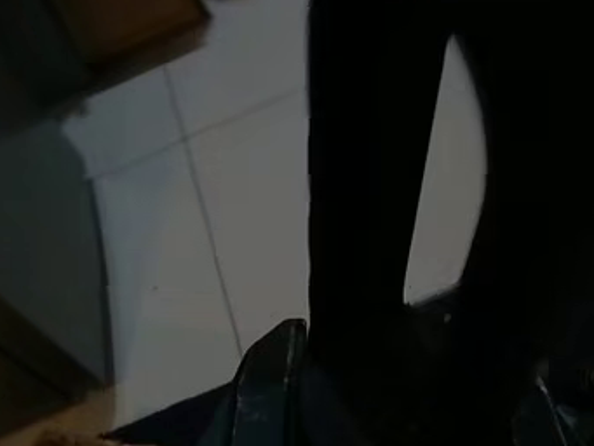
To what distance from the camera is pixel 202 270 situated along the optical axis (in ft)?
3.157

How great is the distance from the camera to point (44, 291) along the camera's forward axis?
0.837 m

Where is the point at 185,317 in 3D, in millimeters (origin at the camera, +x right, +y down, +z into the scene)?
(-148, 127, 924)

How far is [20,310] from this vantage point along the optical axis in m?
0.770

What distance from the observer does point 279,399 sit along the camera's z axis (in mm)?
73

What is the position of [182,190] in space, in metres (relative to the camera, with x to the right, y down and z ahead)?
(-0.175, -0.048, 1.073)

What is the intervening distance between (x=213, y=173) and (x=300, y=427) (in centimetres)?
101.6

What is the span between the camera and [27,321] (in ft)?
2.550

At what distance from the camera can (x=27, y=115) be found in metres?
1.001

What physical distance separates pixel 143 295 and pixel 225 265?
0.408 feet

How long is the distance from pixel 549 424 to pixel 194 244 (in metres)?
0.939

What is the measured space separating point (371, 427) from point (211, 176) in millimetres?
1016

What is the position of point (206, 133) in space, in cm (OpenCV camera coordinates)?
(-14.6, -14.4, 114.0)

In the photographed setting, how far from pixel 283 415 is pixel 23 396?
2.880 ft

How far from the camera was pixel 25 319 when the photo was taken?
77.6 centimetres

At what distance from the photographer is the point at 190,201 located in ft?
3.458

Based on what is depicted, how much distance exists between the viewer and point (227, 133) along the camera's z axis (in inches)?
44.26

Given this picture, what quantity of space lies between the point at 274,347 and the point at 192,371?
0.809 meters
